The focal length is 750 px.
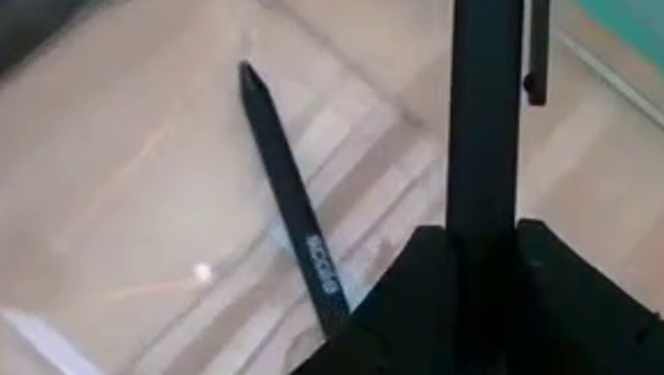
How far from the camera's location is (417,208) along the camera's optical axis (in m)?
0.231

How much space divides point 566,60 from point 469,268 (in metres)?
0.175

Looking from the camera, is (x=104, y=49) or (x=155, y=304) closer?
(x=155, y=304)

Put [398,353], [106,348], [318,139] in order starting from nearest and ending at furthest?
[398,353] → [106,348] → [318,139]

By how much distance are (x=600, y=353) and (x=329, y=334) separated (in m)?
0.154

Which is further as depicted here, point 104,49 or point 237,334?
point 104,49

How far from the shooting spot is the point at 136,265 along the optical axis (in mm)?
223

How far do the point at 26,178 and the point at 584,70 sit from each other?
183mm

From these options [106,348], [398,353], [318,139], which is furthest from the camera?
[318,139]

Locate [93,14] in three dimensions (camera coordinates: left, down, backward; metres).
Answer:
(0.076, -0.056, -0.244)

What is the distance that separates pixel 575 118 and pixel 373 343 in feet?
0.632

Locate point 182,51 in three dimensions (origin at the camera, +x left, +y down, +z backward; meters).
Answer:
(0.047, -0.044, -0.243)

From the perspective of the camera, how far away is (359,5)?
0.831 feet

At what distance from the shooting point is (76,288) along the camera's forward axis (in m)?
0.222

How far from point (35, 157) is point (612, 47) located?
0.192 metres

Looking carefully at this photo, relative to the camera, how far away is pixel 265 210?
229 millimetres

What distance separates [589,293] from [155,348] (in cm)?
16.0

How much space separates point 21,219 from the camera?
0.226m

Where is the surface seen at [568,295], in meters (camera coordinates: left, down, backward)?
(-0.026, 0.012, -0.080)

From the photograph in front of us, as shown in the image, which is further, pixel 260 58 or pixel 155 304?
pixel 260 58

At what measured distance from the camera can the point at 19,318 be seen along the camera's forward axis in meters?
0.219

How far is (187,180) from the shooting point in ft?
0.756

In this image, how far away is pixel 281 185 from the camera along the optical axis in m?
0.228
